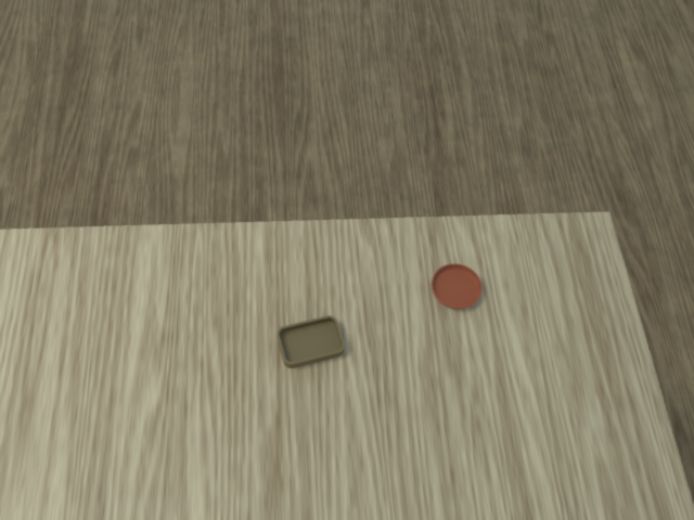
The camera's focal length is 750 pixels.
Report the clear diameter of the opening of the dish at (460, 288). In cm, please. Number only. 5.3
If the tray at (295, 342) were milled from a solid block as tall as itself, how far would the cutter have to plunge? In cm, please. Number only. 0.9
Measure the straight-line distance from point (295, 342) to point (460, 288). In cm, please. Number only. 19.2
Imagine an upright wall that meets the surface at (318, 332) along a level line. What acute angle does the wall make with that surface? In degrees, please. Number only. 90
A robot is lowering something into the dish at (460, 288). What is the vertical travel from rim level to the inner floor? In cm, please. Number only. 0.6
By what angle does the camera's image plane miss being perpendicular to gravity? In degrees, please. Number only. 30
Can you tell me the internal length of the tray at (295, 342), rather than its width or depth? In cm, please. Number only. 6.0
